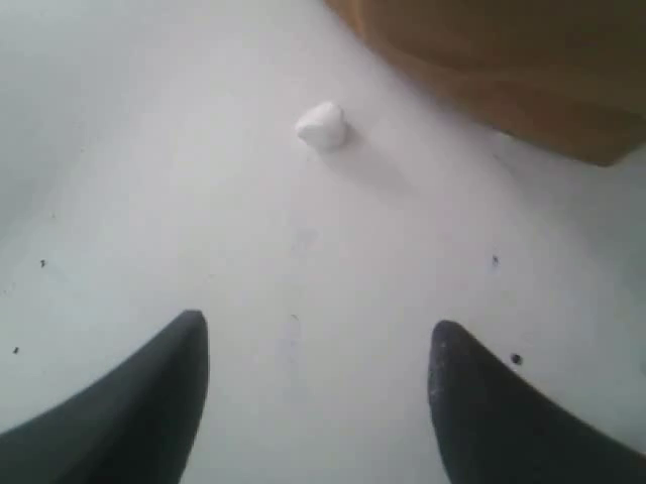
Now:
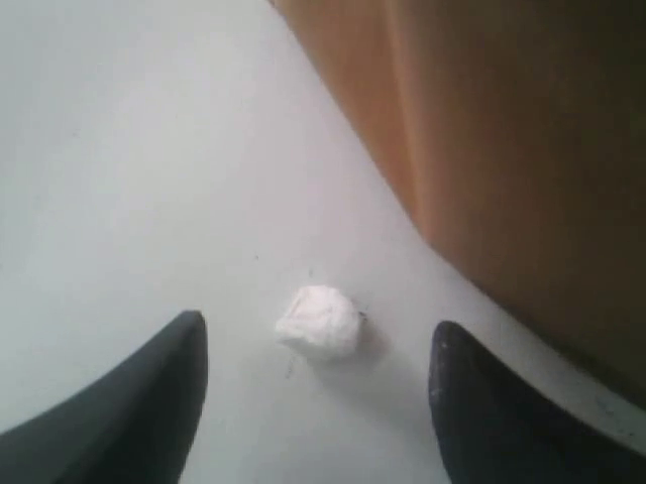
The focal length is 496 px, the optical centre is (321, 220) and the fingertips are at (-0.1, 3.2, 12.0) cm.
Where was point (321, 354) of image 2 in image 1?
[324, 144]
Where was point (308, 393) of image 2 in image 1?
[318, 168]
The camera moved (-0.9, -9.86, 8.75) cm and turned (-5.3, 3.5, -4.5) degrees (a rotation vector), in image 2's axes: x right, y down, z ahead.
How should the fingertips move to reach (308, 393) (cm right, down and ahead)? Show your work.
In image 1: (318, 168)
Lens distortion: small
Corrected for the turn = (318, 168) rotated by (5.3, -3.5, 4.5) degrees = (293, 120)
Parallax in y = 120 - 393 = -273 px
Pixels from centre = 120 - 220 = -100 px
Depth = (focal length * move down - pixels from centre * move ahead) / parallax = (496 * (-9.86) - (-100) * 8.75) / (-273) = (-4890.56 - (-875)) / (-273) = -4015.56 / (-273) = 14.7 cm
Right of the camera = (x - centre x) * depth / focal length = (308 - 321) * 14.7 / 496 = -0.4 cm
Down from the camera = (y - centre y) * depth / focal length = (393 - 220) * 14.7 / 496 = 5.1 cm
From the fingertips = (right, down, depth) - fingertips = (-0.4, 5.1, 14.7) - (-0.1, 3.2, 12.0) = (-0.3, 1.9, 2.7) cm
Would closing now pinch that exact spot? no
